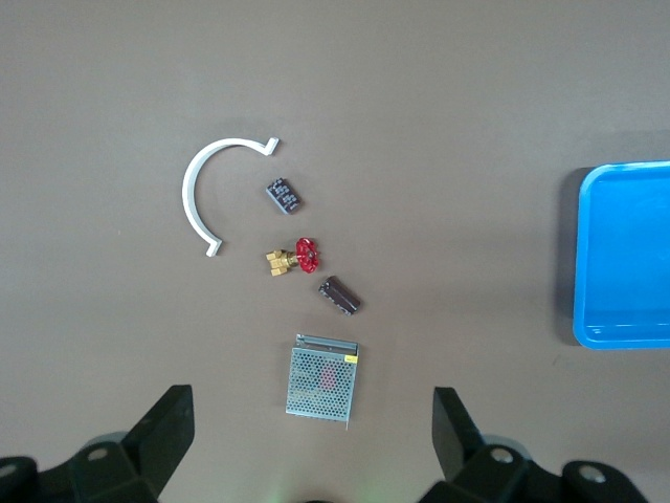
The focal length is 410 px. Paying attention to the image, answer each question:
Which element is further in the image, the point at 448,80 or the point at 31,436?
the point at 31,436

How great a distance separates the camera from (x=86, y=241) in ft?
2.084

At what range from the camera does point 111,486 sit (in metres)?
0.087

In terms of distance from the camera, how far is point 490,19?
1.789ft

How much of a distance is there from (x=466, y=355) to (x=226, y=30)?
59.5 cm

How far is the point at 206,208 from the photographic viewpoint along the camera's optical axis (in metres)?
0.615

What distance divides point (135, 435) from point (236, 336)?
54.8 cm

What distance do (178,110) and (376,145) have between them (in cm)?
29.4

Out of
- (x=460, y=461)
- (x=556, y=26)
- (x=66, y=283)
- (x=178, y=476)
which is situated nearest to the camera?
(x=460, y=461)

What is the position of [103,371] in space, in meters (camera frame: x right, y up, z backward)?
(-0.394, -0.193, -0.673)

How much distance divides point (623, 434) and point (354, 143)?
619 millimetres

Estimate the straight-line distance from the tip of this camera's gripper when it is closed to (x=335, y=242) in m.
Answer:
0.455

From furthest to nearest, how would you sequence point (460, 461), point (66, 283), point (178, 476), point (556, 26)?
point (178, 476) > point (66, 283) > point (556, 26) > point (460, 461)

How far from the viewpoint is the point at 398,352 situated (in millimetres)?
636

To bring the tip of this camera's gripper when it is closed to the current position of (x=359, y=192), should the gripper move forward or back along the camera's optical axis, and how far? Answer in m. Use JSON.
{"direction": "forward", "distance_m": 0.432}

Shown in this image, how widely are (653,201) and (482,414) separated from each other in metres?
0.402

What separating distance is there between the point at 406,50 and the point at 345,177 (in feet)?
0.630

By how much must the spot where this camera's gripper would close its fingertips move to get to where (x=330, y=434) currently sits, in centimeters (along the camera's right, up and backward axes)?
(-0.3, -23.2, -50.4)

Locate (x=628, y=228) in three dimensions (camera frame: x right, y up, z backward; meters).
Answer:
(0.418, 0.039, -0.579)

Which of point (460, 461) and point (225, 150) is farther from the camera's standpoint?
point (225, 150)

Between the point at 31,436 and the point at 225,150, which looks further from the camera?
the point at 31,436

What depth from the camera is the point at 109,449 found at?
0.351 ft

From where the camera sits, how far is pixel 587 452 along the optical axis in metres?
0.645

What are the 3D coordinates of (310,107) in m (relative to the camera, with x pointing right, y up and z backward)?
(-0.040, 0.212, -0.580)

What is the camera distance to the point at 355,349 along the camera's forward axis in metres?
0.626

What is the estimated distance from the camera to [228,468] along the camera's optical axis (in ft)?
2.268

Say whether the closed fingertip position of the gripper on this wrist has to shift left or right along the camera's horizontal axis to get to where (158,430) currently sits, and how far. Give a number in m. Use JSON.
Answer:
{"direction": "left", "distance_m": 0.044}
